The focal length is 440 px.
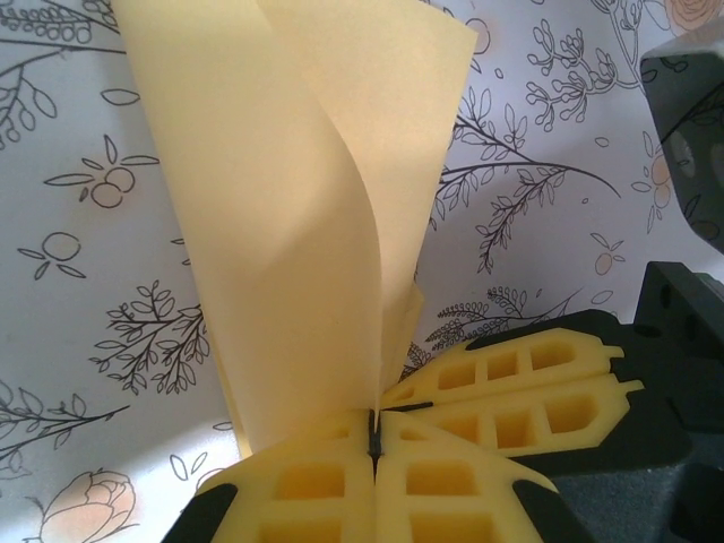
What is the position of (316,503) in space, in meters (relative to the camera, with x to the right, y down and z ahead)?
(-0.007, 0.031, 0.060)

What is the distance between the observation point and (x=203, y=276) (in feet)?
0.298

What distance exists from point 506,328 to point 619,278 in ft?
0.180

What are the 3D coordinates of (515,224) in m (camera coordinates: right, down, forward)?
(0.045, -0.014, 0.133)

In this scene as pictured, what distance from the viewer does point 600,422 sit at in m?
0.082

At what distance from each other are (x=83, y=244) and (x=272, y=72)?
1.94 inches

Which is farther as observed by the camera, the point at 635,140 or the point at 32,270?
the point at 635,140

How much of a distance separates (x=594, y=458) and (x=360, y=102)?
0.081m

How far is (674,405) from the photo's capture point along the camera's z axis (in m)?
0.080

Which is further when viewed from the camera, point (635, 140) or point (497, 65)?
point (635, 140)

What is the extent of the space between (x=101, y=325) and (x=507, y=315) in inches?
4.33

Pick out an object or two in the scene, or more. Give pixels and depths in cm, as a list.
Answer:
- floral cloth (91, 339): 8.9 cm

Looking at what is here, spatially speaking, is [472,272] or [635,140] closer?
[472,272]

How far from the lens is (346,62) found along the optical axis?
3.43 inches

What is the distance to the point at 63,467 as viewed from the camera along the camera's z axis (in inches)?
3.57

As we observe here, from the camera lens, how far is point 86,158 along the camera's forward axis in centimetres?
8.3

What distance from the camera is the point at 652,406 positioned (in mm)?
81

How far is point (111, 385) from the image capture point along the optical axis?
9.2 cm
